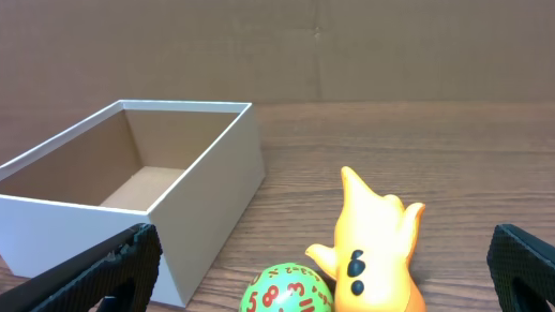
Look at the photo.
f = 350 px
Query: How far in front of the end effector tip, along its axis, is the yellow toy? Answer in a sentence.
Result: The approach depth from the fingertips to the yellow toy is about 4.0 inches.
Query: What's the approach distance from the fingertips to the green numbered ball? Answer in a sentence.
Result: The fingertips would come level with the green numbered ball after a forward move of 3.2 inches.
Query: How far laterally do the gripper fingers have to travel to be aligned with the yellow toy? Answer in a sentence.
Result: In the left-right direction, the yellow toy is displaced from the claw by 1.3 inches to the right.
Query: Where does the green numbered ball sit laterally compared with the fingertips? Answer in a sentence.
Result: The lateral shift required before the jaws line up with the green numbered ball is 0.8 inches to the left.
